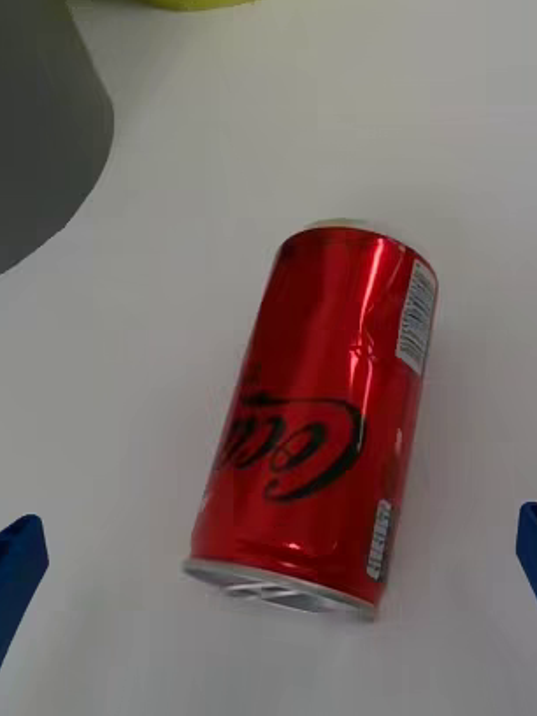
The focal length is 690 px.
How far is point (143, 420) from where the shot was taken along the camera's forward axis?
0.25 metres

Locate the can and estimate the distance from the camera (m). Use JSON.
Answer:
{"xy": [318, 423], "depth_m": 0.172}

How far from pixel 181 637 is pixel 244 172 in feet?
0.60

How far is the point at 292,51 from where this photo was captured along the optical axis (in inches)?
12.64

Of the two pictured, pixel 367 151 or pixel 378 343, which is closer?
pixel 378 343

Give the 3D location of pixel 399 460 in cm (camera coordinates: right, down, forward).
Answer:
(3.4, 2.7, 18.0)

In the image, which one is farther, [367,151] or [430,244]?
[367,151]

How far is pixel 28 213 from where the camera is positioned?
11.55 inches

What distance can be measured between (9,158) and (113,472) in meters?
0.13

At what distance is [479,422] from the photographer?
212 mm

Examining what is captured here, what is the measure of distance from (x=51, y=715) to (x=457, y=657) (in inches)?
4.73

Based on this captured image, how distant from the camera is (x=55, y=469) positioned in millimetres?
250

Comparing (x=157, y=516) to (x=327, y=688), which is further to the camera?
(x=157, y=516)

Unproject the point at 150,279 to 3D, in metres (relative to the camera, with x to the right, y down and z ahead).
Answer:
(-0.048, -0.032, 0.280)

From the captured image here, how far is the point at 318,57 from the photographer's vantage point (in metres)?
0.31

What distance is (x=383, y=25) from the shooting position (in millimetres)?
312

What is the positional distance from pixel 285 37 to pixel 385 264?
0.619 ft

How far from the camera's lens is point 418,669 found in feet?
0.61
